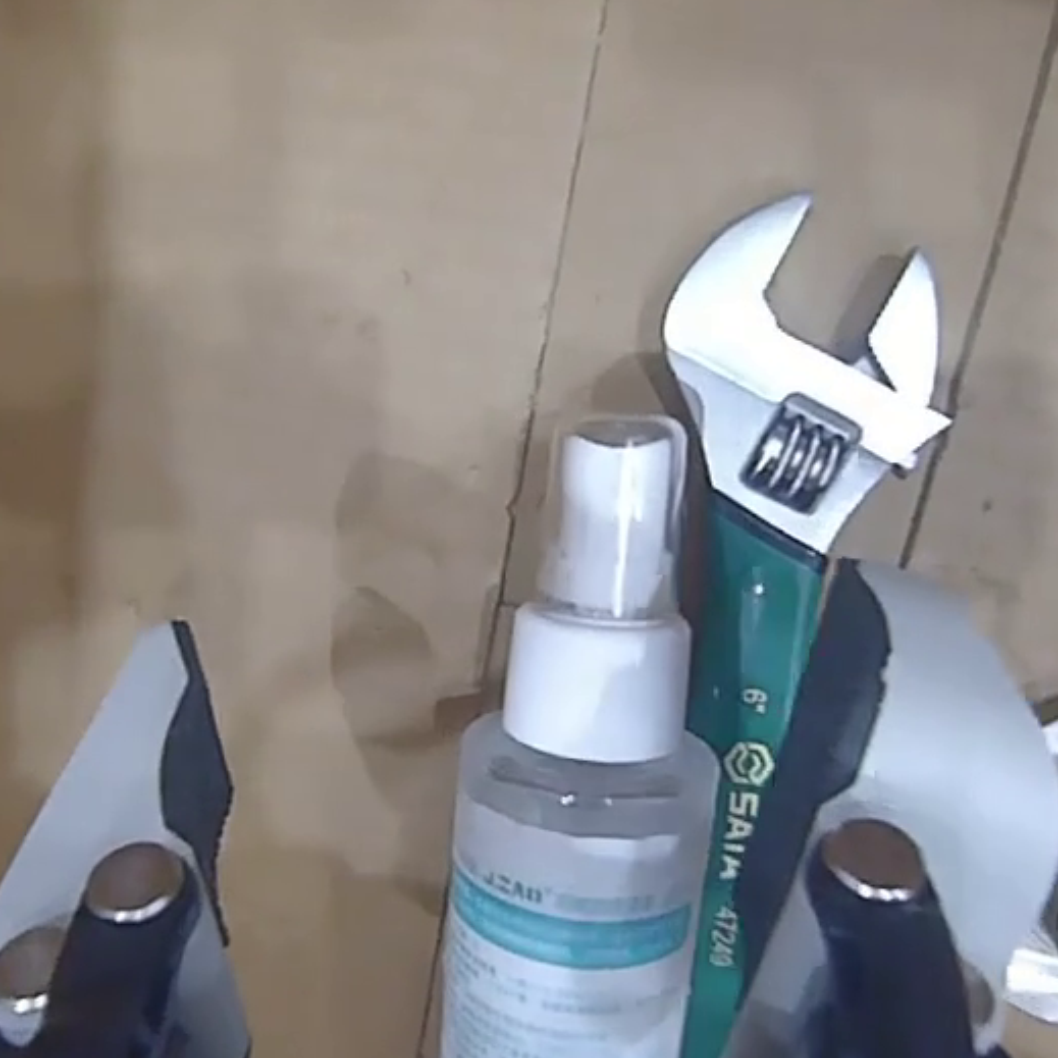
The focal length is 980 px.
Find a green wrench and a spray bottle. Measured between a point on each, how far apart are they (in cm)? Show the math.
Green wrench: at (798, 422), depth ≈ 13.7 cm
Spray bottle: at (579, 840), depth ≈ 12.1 cm
Gap across the image ≈ 6.4 cm
Depth gap = 13.7 − 12.1 = 1.6 cm
Total distance = √(gap across the image² + depth gap²) = √(6.4² + 1.6²) = 6.6 cm
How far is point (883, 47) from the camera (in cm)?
13.0
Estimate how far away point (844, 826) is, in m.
0.088
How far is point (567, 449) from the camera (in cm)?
12.5
